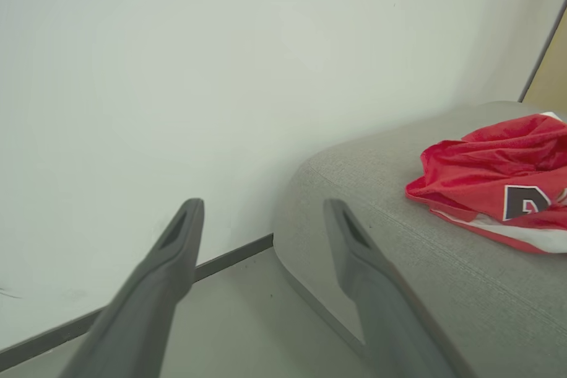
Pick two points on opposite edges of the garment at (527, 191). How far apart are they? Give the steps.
Real span ≈ 15.9 cm
Endpoints: (507, 244), (556, 117)
Apparent span = √((556 - 507)² + (244 - 117)²) = 136 px
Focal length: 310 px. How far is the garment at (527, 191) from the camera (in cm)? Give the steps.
Distance from the camera = focal length · real span / apparent span = 310 · 15.9 / 136 = 36.2 cm
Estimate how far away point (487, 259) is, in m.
0.350
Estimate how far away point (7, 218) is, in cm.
39.8
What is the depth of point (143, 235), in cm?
54.8
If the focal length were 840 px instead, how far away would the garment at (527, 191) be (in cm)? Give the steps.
Distance from the camera = focal length · real span / apparent span = 840 · 15.9 / 136 = 98.2 cm
